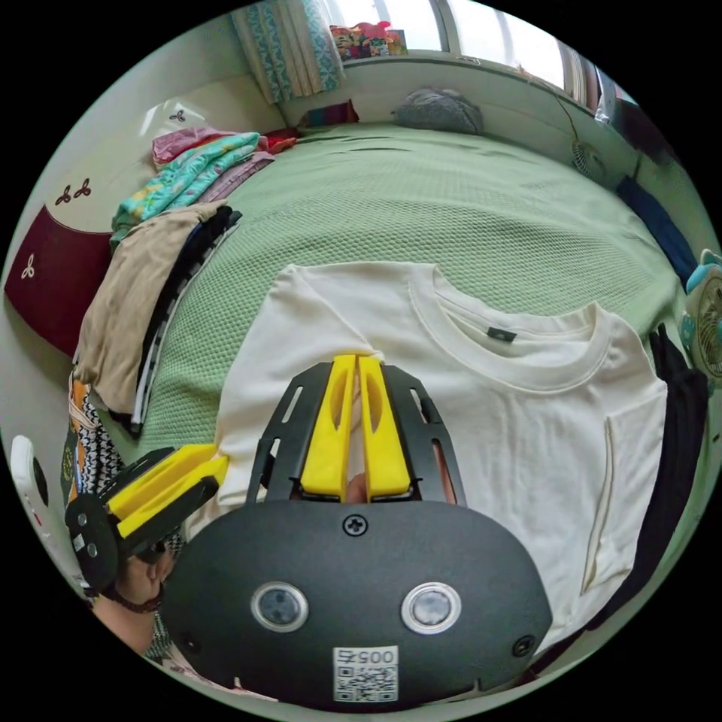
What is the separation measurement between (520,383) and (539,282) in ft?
0.423

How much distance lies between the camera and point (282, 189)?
12.38 inches

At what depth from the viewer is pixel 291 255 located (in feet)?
0.682

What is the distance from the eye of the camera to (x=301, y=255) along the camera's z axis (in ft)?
0.670

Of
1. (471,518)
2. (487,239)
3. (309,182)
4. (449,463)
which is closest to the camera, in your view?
(471,518)

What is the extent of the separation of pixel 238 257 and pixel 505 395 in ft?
1.058

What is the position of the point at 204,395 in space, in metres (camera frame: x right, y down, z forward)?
(-0.155, 0.030, 0.168)

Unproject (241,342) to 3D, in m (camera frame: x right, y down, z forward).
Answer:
(-0.116, -0.021, 0.177)

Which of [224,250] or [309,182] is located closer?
[224,250]

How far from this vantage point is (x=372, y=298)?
17.3 cm

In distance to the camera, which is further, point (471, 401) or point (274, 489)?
point (471, 401)

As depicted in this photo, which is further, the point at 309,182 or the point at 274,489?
the point at 309,182

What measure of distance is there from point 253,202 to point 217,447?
0.449 meters

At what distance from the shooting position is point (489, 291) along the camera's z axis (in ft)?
0.530

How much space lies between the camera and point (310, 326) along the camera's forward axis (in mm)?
165

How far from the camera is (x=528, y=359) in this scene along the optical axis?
0.402 ft

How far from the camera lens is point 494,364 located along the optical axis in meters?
0.123

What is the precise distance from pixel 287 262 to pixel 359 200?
14.2 cm

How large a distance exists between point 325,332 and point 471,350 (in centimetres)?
10.9

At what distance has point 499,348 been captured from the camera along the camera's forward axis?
0.452 feet

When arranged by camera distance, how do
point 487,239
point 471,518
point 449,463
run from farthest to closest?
point 487,239, point 449,463, point 471,518

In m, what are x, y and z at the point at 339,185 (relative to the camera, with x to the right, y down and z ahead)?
(-0.040, -0.297, 0.272)

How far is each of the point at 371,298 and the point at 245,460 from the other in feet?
0.555
